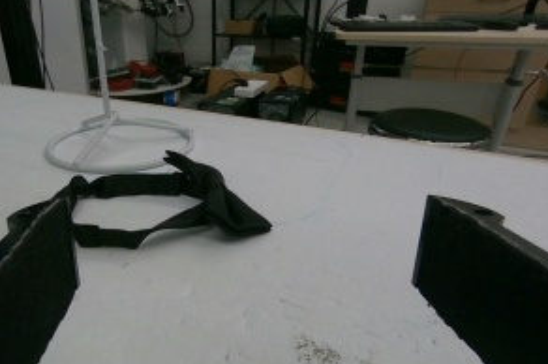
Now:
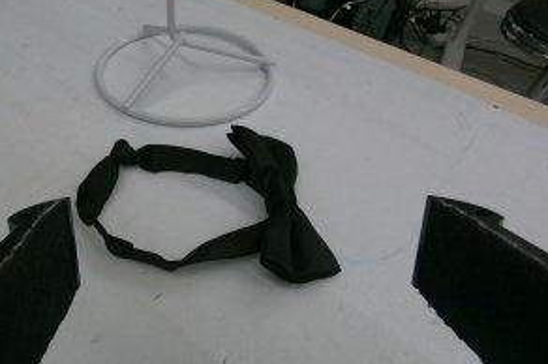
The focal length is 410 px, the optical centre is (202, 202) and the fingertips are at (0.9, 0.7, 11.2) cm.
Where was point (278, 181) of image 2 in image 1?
[210, 176]
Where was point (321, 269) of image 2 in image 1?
[256, 223]
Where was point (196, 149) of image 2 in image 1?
[140, 174]
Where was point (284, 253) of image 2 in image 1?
[224, 214]
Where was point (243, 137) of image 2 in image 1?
[178, 158]
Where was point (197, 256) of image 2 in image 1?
[157, 227]
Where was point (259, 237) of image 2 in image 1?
[202, 211]
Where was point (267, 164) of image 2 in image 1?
[199, 170]
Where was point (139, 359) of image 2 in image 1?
[117, 302]
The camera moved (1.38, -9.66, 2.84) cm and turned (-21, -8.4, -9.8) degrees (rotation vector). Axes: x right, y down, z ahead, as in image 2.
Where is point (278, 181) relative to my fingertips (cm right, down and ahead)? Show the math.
In image 1: (210, 176)
Lens distortion: small
Corrected for the turn = (210, 176) rotated by (21, 8.4, 9.8) degrees = (294, 20)
Disparity in y = 20 − 181 = -161 px
Pixels from centre = 20 − 202 = -182 px
Depth = (focal length × move down − pixels from centre × move ahead) ÷ disparity = (410 × (-9.66) − (-182) × 2.84) ÷ (-161) = (-3960.6 − (-516.88)) ÷ (-161) = -3443.72 ÷ (-161) = 21.4 cm
Right of the camera = (x − centre x) × depth ÷ focal length = (278 − 202) × 21.4 ÷ 410 = 4.0 cm
Down from the camera = (y − centre y) × depth ÷ focal length = (181 − 202) × 21.4 ÷ 410 = -1.1 cm
From the fingertips = (right, down, depth) − fingertips = (4.0, -1.1, 21.4) − (0.9, 0.7, 11.2) = (3.1, -1.8, 10.2) cm
Between the fingers? no
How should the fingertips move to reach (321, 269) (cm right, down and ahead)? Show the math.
In image 1: (256, 223)
Lens distortion: small
Corrected for the turn = (256, 223) rotated by (21, 8.4, 9.8) degrees = (332, 82)
Disparity in y = 82 − 269 = -187 px
Pixels from centre = 82 − 202 = -120 px
Depth = (focal length × move down − pixels from centre × move ahead) ÷ disparity = (410 × (-9.66) − (-120) × 2.84) ÷ (-187) = (-3960.6 − (-340.8)) ÷ (-187) = -3619.8 ÷ (-187) = 19.4 cm
Right of the camera = (x − centre x) × depth ÷ focal length = (321 − 202) × 19.4 ÷ 410 = 5.6 cm
Down from the camera = (y − centre y) × depth ÷ focal length = (269 − 202) × 19.4 ÷ 410 = 3.2 cm
From the fingertips = (right, down, depth) − fingertips = (5.6, 3.2, 19.4) − (0.9, 0.7, 11.2) = (4.7, 2.5, 8.2) cm
Between the fingers? no
